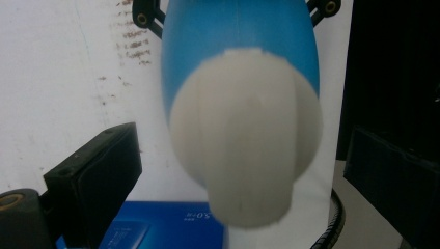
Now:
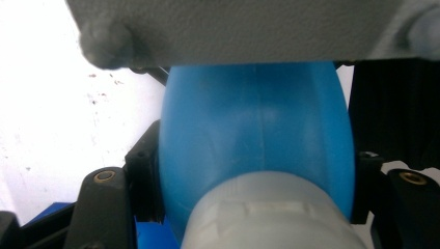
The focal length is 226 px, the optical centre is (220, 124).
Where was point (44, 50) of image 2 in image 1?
[56, 55]
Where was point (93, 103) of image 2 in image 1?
[103, 104]
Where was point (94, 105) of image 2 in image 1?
[104, 106]
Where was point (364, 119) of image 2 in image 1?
[359, 114]
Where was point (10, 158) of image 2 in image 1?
[24, 159]
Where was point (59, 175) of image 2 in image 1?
hidden
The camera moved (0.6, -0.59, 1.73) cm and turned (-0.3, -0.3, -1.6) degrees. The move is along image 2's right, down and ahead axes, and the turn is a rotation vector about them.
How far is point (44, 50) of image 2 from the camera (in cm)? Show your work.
Match in image 1: (56, 55)
Lens distortion: small
Corrected for the turn = (56, 55) rotated by (0.3, 0.3, 1.6) degrees = (60, 49)
Shift in x = 60 − 44 = 16 px
Pixels from centre = 60 − 220 = -160 px
Depth = (focal length × move right − pixels from centre × move ahead) / shift = (226 × 0.6 − (-160) × 1.73) / 16 = (135.6 − (-276.8)) / 16 = 412.4 / 16 = 25.8 cm
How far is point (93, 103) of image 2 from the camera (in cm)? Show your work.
Match in image 1: (103, 104)
Lens distortion: small
Corrected for the turn = (103, 104) rotated by (0.3, 0.3, 1.6) degrees = (105, 100)
Shift in x = 105 − 93 = 12 px
Pixels from centre = 105 − 220 = -115 px
Depth = (focal length × move right − pixels from centre × move ahead) / shift = (226 × 0.6 − (-115) × 1.73) / 12 = (135.6 − (-198.95)) / 12 = 334.55 / 12 = 27.9 cm
